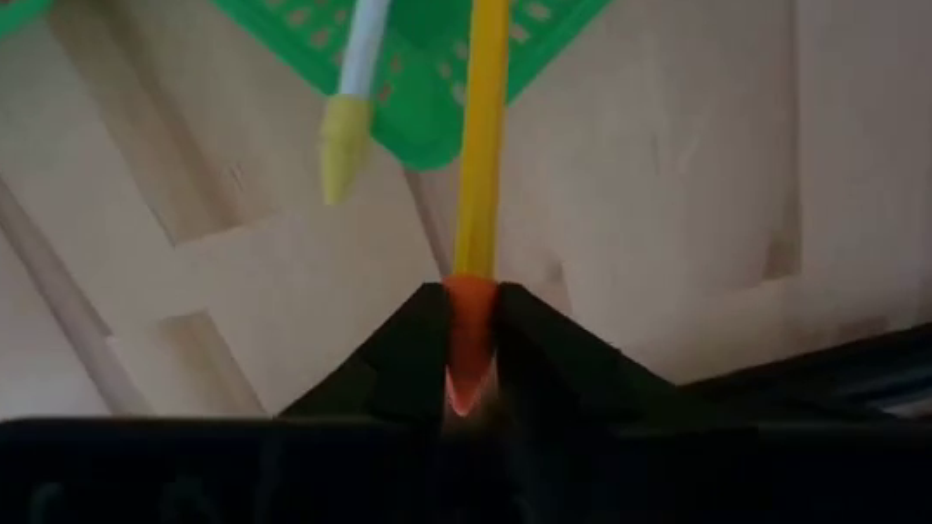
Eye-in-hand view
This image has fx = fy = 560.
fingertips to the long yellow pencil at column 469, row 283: 0.016 metres
